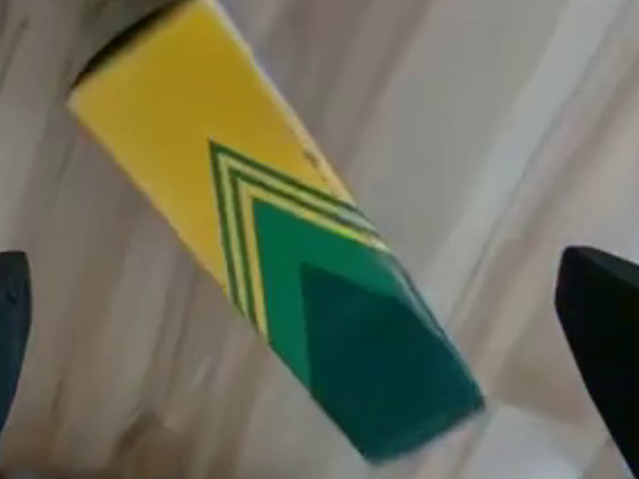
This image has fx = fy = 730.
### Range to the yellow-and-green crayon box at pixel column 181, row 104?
about 11.9 cm

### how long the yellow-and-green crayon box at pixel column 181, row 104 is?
about 12.8 cm

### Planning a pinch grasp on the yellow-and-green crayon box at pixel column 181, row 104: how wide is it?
about 2.8 cm

